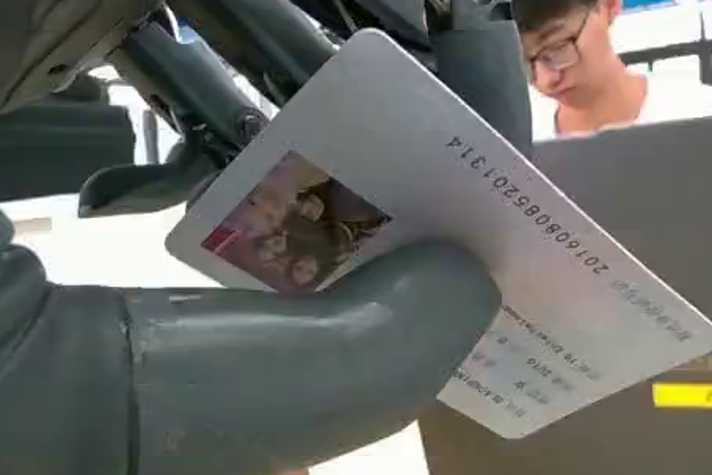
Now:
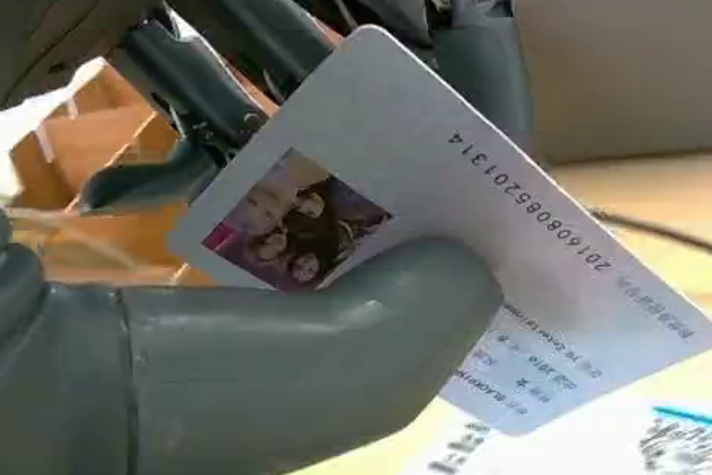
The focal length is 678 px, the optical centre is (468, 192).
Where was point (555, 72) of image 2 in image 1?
[505, 459]
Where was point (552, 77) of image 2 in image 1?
[501, 463]
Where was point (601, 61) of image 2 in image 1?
[554, 459]
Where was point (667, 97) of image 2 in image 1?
out of view
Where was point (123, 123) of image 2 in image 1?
out of view
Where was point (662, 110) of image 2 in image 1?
out of view
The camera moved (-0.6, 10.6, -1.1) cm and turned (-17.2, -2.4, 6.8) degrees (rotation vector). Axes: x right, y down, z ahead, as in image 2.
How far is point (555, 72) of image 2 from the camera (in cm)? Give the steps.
In image 1: (505, 459)
Lens distortion: small
Without the rotation = (505, 459) rotated by (17.2, 2.4, -6.8) degrees = (548, 237)
Disparity in y = 237 − 72 = 165 px
Pixels from centre = 237 − 192 = 45 px
Depth = (focal length × move down − pixels from centre × move ahead) / disparity = (678 × 10.6 − 45 × (-1.1)) / 165 = (7186.8 − (-49.5)) / 165 = 7236.3 / 165 = 43.9 cm
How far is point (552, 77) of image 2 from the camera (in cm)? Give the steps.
In image 1: (501, 463)
Lens distortion: small
Without the rotation = (501, 463) rotated by (17.2, 2.4, -6.8) degrees = (545, 240)
Disparity in y = 240 − 77 = 163 px
Pixels from centre = 240 − 192 = 48 px
Depth = (focal length × move down − pixels from centre × move ahead) / disparity = (678 × 10.6 − 48 × (-1.1)) / 163 = (7186.8 − (-52.8)) / 163 = 7239.6 / 163 = 44.4 cm
